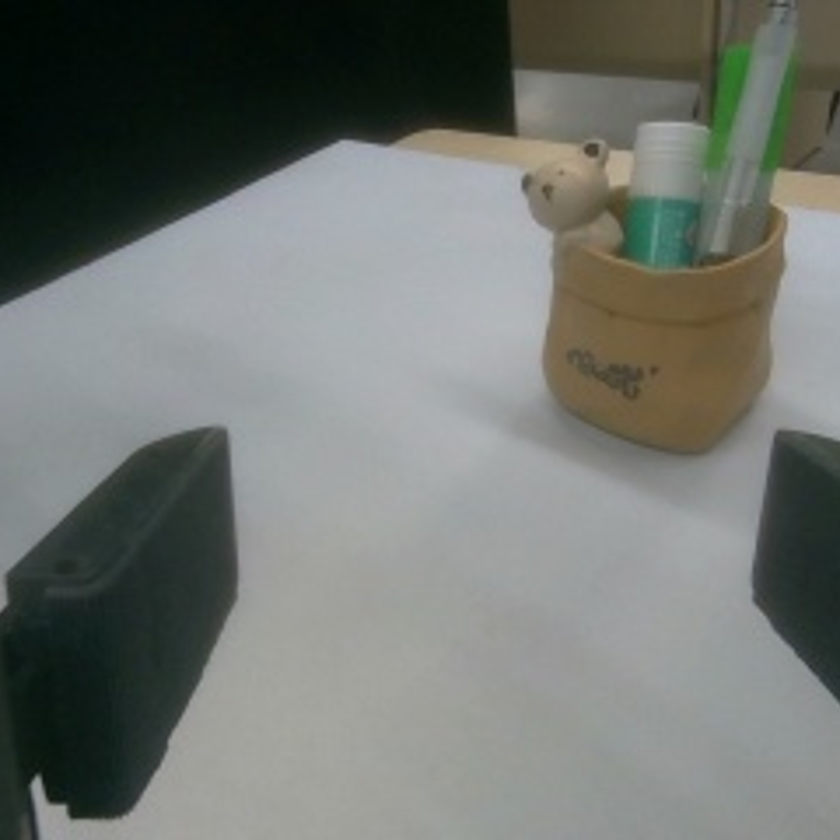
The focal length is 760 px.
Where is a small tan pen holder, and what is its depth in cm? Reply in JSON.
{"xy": [656, 358], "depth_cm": 26.0}
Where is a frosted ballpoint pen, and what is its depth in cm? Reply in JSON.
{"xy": [733, 218], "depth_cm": 25.3}
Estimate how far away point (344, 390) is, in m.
0.355
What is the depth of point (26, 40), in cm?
85.4
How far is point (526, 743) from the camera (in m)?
0.206
